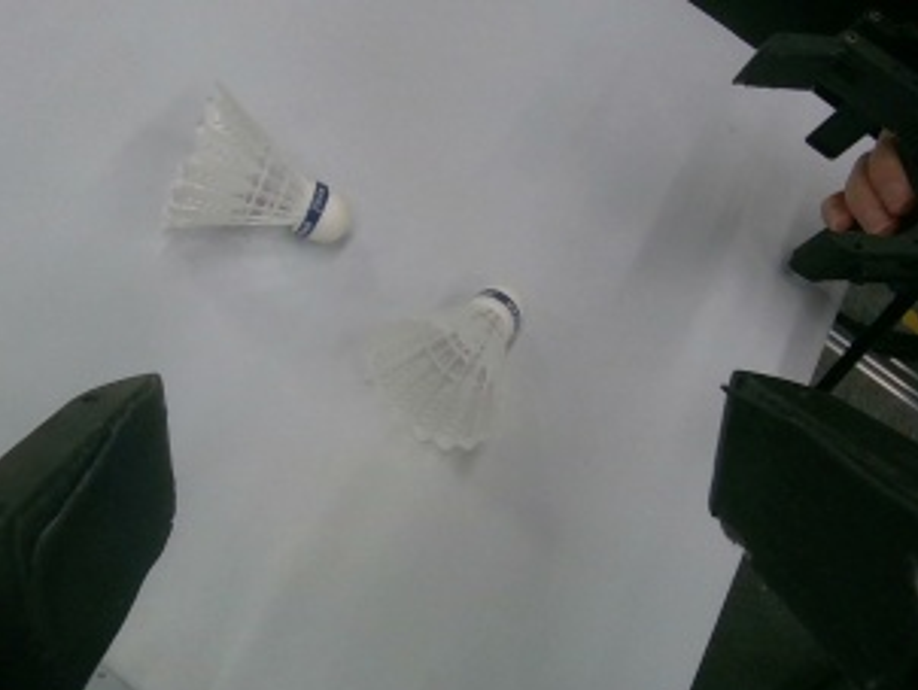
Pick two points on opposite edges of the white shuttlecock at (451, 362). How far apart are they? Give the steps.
Actual size ≈ 6.2 cm
Opposite edges: (434, 316), (481, 438)
Size in pixels = √((481 − 434)² + (438 − 316)²) = 131 px
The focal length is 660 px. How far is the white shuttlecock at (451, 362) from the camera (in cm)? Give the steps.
Distance = focal length × actual size / size in pixels = 660 × 6.2 / 131 = 31.2 cm
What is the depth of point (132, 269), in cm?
29.0
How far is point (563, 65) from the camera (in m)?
0.402
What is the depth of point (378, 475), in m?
0.284
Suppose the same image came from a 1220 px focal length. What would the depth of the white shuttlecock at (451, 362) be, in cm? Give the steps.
Distance = focal length × actual size / size in pixels = 1220 × 6.2 / 131 = 57.7 cm
